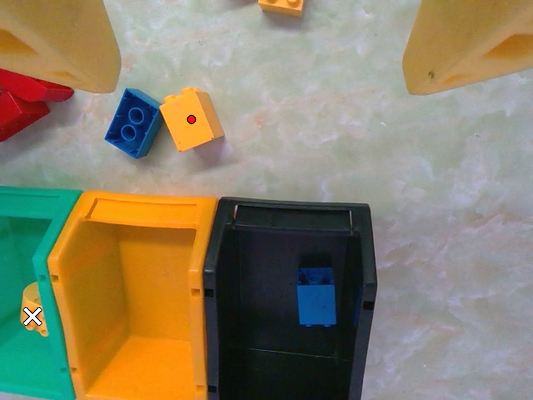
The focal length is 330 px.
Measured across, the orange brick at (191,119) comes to 4 centimetres.
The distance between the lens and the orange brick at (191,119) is 25 centimetres.
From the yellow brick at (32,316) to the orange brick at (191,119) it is 25 centimetres.
